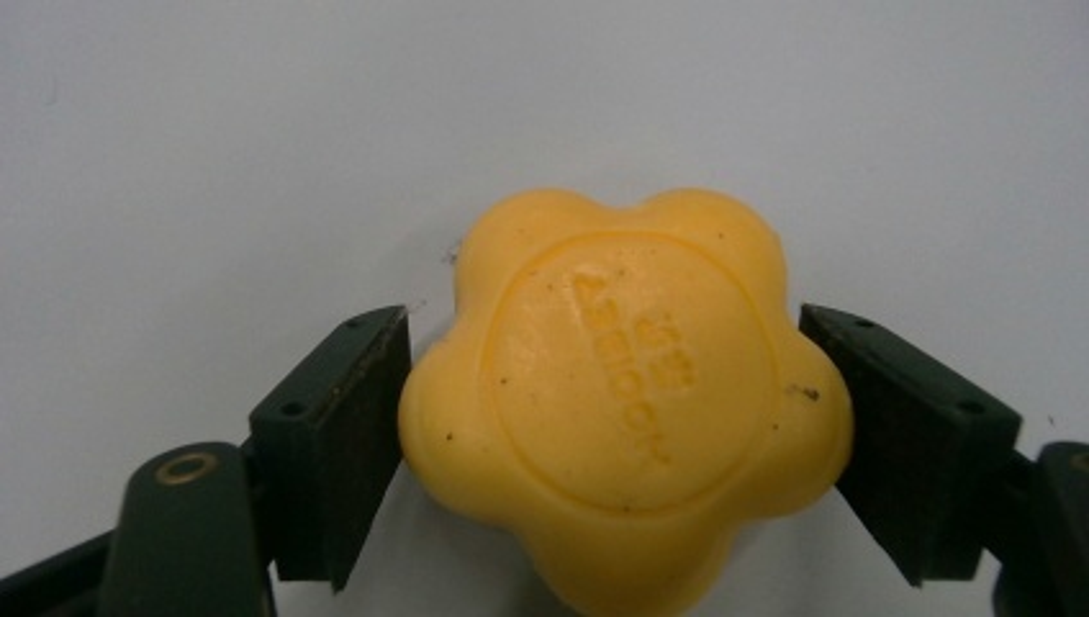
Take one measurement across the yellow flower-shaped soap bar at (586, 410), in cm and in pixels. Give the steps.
Physical size ≈ 5.8 cm
Opposite edges: (465, 513), (779, 248)
Apparent size = sqrt((779 - 465)^2 + (513 - 248)^2) = 411 px
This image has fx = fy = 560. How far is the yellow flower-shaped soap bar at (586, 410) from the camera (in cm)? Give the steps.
Distance from the camera = focal length * physical size / apparent size = 560 * 5.8 / 411 = 7.9 cm
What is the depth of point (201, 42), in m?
0.132
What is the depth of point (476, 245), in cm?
7.9
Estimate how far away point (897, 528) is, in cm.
7.2
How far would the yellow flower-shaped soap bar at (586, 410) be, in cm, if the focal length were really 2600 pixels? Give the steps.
Distance from the camera = focal length * physical size / apparent size = 2600 * 5.8 / 411 = 36.7 cm
